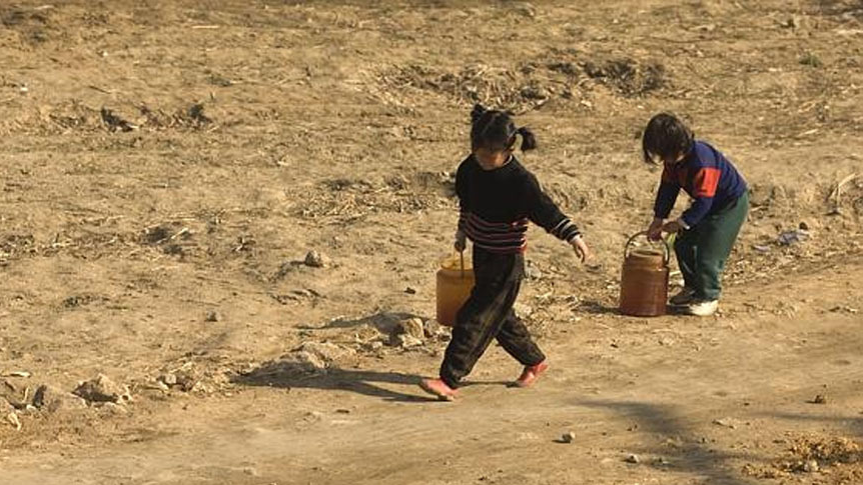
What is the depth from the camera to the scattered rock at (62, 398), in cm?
1993.7
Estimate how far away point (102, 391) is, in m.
20.16
